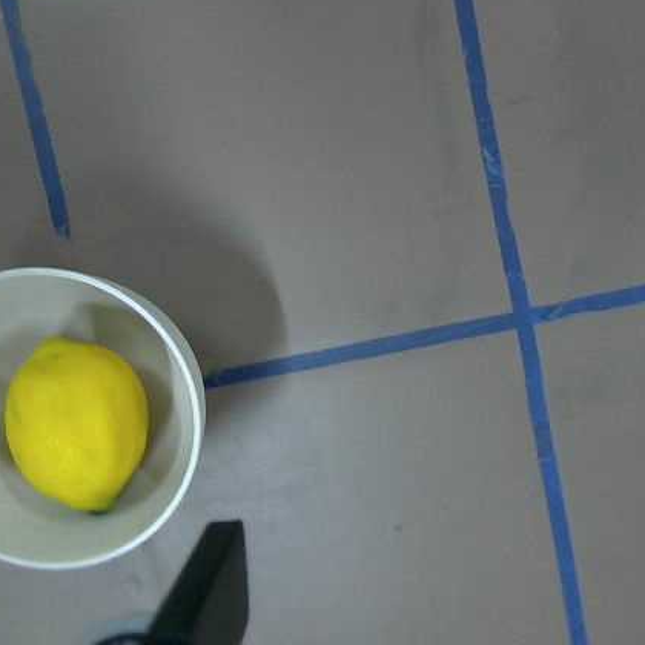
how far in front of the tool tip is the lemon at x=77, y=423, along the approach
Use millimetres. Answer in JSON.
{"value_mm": 193}
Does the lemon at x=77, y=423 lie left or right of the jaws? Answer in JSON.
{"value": "left"}
